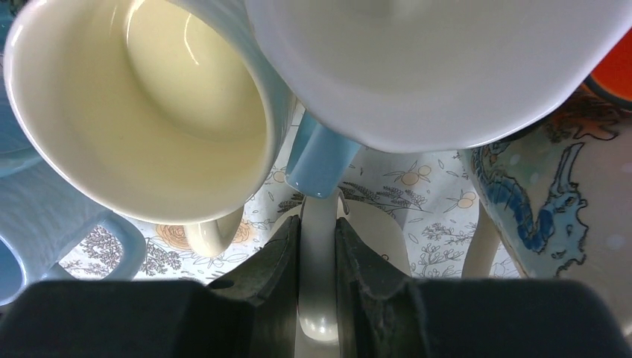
(1) Tell me how much farther the gripper must advance to line up with the light blue mug seen at (51, 215).
Solution: 0.3 in.
(2) Tell me how much farther the gripper must advance to line up with the cream mug seen at (154, 113).
Solution: 2.6 in.
(3) What's the horizontal offset of the cream mug seen at (154, 113) from the tool tip in this view?
Solution: 3.7 in left.
(4) Give the lateral move that would center the gripper on the light blue mug seen at (51, 215).
Solution: 5.3 in left.
